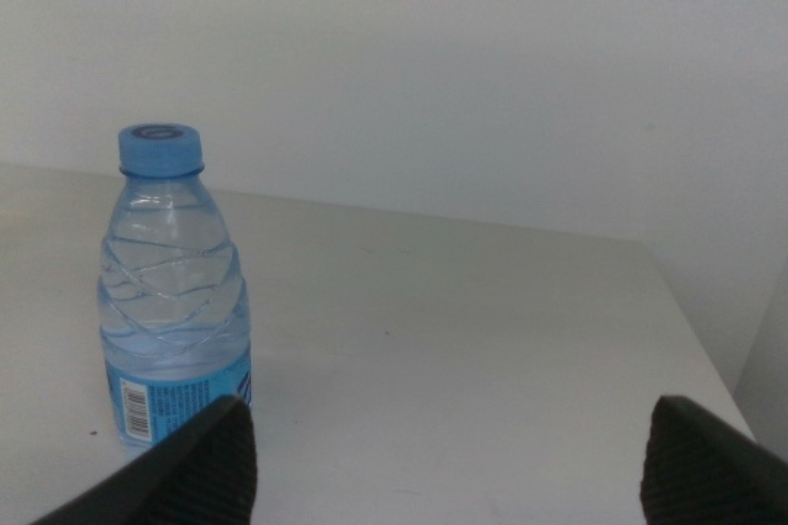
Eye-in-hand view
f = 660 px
**Question:** remaining TCP advance to the bottle near column 175, row 333? Round it. Say it as you would aloud.
**Answer:** sixteen centimetres

**Question:** gripper to the bottle near column 175, row 333: go left or go right?
**Answer:** left

